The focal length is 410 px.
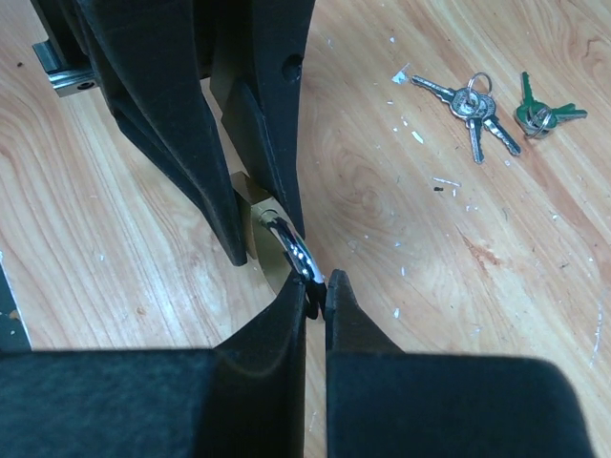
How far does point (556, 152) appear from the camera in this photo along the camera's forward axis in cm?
22.9

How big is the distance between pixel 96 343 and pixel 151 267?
39 millimetres

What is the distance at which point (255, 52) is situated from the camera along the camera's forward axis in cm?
11.1

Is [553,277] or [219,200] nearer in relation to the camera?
[219,200]

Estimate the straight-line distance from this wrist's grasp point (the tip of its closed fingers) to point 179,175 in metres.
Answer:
0.067

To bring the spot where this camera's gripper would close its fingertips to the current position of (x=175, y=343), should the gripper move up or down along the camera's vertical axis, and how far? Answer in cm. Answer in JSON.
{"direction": "down", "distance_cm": 3.2}

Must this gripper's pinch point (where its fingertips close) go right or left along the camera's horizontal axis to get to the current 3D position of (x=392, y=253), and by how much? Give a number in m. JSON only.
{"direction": "right", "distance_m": 0.038}

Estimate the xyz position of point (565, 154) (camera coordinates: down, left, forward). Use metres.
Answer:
(-0.044, -0.154, 0.229)

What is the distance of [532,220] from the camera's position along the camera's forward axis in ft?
0.703

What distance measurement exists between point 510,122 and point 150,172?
203mm

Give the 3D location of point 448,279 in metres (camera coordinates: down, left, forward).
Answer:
(0.025, -0.072, 0.201)

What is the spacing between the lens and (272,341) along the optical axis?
8.4 centimetres

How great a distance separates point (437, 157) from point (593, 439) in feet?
0.515

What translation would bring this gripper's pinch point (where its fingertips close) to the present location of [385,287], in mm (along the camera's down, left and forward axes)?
(10, -33, 49)

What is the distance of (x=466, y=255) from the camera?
0.206 meters

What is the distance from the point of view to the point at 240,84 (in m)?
0.132

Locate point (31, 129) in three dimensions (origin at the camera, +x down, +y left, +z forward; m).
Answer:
(-0.050, 0.135, 0.213)

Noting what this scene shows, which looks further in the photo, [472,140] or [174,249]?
[472,140]

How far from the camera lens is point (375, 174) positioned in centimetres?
21.7

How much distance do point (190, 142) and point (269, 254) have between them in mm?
46

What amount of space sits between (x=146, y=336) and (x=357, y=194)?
0.120 meters

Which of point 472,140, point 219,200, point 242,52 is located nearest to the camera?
point 242,52

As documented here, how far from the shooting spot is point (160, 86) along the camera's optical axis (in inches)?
4.08

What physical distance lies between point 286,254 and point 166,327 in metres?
0.084

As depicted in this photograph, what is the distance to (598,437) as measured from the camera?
18.1 centimetres

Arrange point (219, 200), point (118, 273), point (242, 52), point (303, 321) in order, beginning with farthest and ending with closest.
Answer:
point (118, 273) → point (219, 200) → point (242, 52) → point (303, 321)
